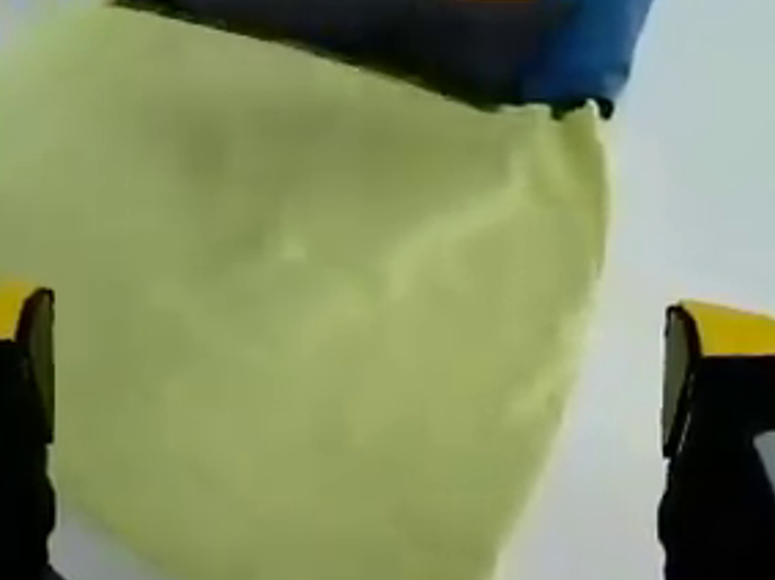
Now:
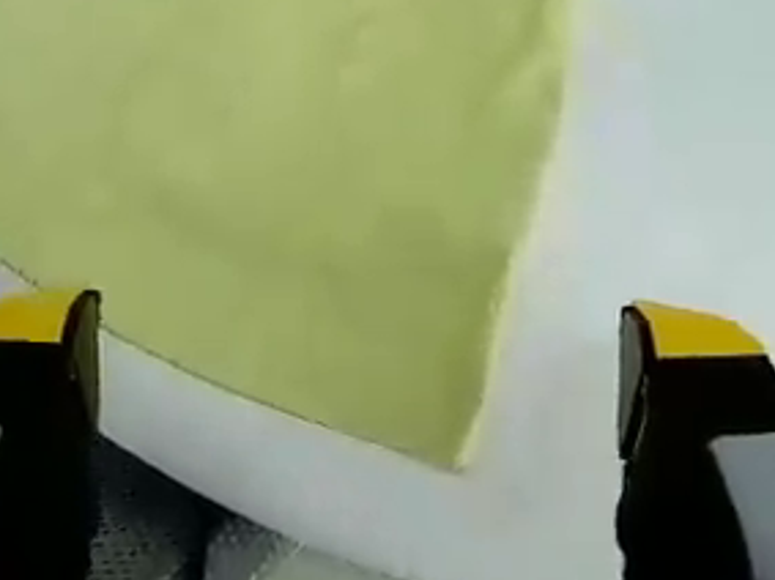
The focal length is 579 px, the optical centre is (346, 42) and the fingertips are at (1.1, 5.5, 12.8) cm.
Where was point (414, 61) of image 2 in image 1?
[431, 372]
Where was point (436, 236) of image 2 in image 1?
[435, 528]
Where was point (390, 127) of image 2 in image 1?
[402, 432]
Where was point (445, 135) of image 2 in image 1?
[452, 443]
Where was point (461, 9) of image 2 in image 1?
[479, 320]
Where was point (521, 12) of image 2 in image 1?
[538, 328]
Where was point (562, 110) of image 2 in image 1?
[565, 417]
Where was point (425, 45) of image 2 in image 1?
[443, 358]
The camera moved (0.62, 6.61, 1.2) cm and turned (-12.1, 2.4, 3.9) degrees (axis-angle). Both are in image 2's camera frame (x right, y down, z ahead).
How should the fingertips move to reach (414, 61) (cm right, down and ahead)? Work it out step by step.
In image 1: (431, 372)
Lens distortion: too large to triangulate
Depth ≈ 18.2 cm
Right of the camera = (x - centre x) × depth / focal length = (414 - 346) × 18.2 / 579 = 2.1 cm
Down from the camera = (y - centre y) × depth / focal length = (61 - 42) × 18.2 / 579 = 0.6 cm
Offset = (right, down, depth) - fingertips = (2.1, 0.6, 18.2) - (1.1, 5.5, 12.8) = (1.0, -4.9, 5.4) cm
Between the fingers? no
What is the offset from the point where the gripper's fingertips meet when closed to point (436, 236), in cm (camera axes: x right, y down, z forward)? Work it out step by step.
In image 1: (435, 528)
Lens distortion: too large to triangulate
Depth ≈ 14.9 cm
Right of the camera ≈ 2.4 cm
Down from the camera ≈ 5.3 cm
Offset = (right, down, depth) - fingertips = (2.4, 5.3, 14.9) - (1.1, 5.5, 12.8) = (1.3, -0.2, 2.1) cm
Between the fingers? no
